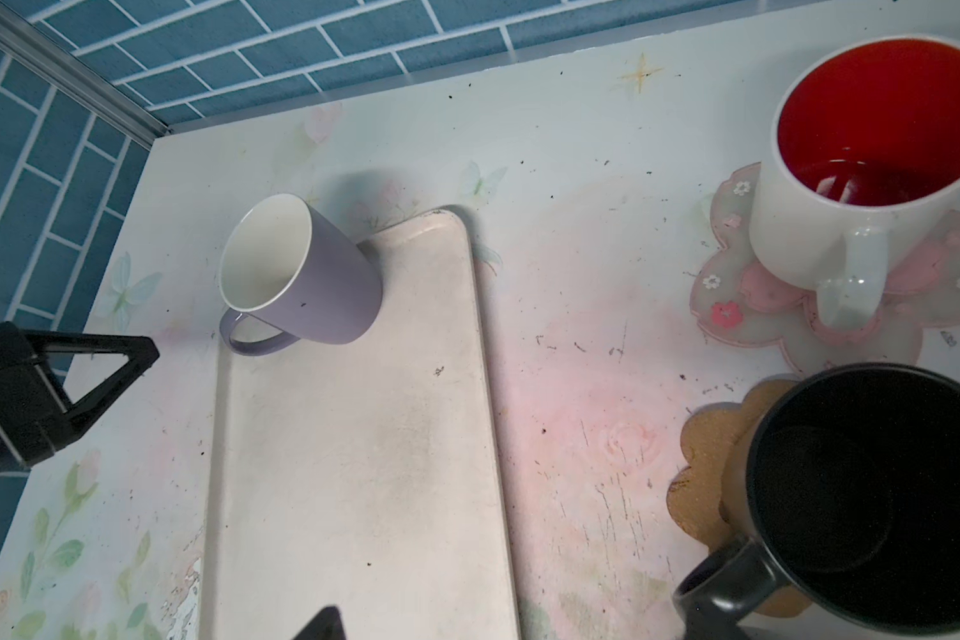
Operator: The red-lined mug at (x=881, y=151) sideways from the fingers: how far? In centimetres, please. Count right as positive.
Robot: +20.6
Operator: lateral delta fingertips to the black mug at (x=894, y=495)
In centimetres, please. Positive means right.
Robot: +18.9
Operator: From the tips of the fingers, how far forward along the approach axis is the red-lined mug at (x=881, y=151)? In centimetres, please.
Robot: 20.3
